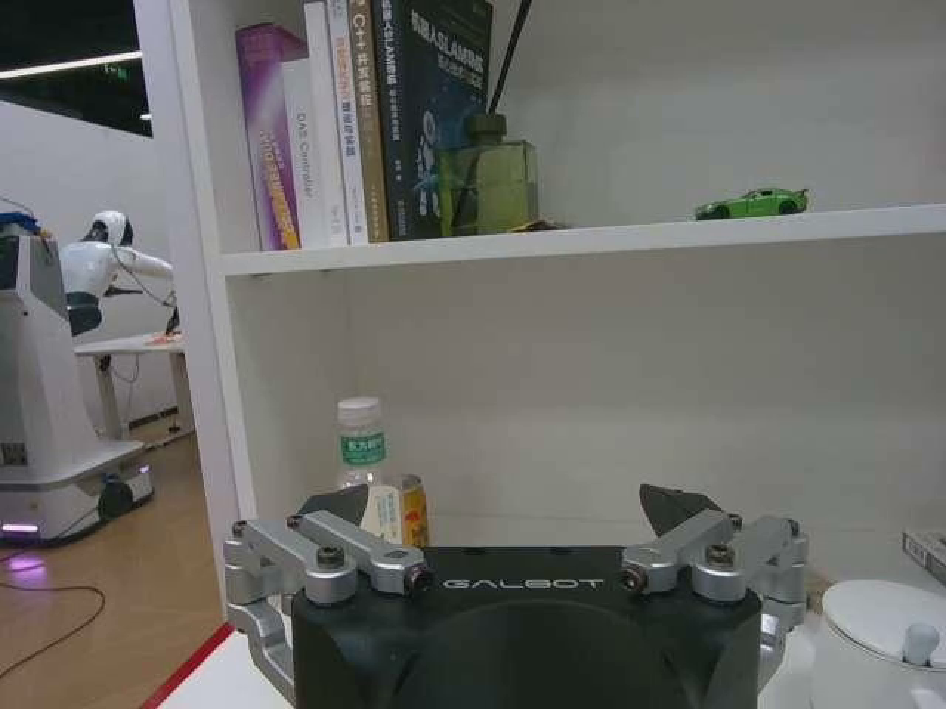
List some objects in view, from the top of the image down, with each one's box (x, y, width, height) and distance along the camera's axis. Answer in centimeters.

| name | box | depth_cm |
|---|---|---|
| dark blue book | [372, 0, 120, 239] | 54.9 |
| white book | [327, 0, 41, 245] | 51.5 |
| brown book | [349, 0, 40, 242] | 50.1 |
| white book | [304, 1, 45, 246] | 52.0 |
| purple book | [236, 24, 71, 226] | 52.6 |
| white book | [281, 58, 49, 190] | 54.2 |
| green glass diffuser bottle | [436, 114, 102, 122] | 55.4 |
| green toy car | [695, 188, 114, 32] | 45.0 |
| white humanoid robot | [0, 213, 173, 328] | 239.5 |
| white table | [74, 332, 120, 111] | 319.4 |
| clear plastic bottle | [337, 397, 92, 150] | 53.8 |
| white table | [142, 530, 804, 179] | 48.7 |
| white lidded mug | [811, 580, 135, 129] | 33.3 |

